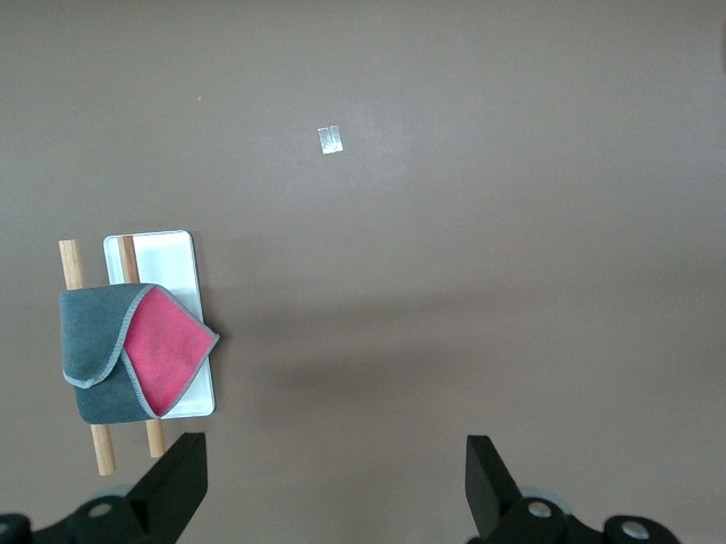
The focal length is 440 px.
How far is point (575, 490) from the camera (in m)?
0.600
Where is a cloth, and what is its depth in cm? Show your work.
Position in the image: (134, 346)
Edge pixels: (136, 283), (145, 419)
Size in pixels = √((145 − 136)² + (419 − 283)²) = 136 px
Real size ≈ 13.7 cm
Distance from the camera = focal length × real size ÷ size in pixels = 440 × 13.7 ÷ 136 = 44.3 cm
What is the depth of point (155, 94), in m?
0.521
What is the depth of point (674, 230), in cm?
55.2
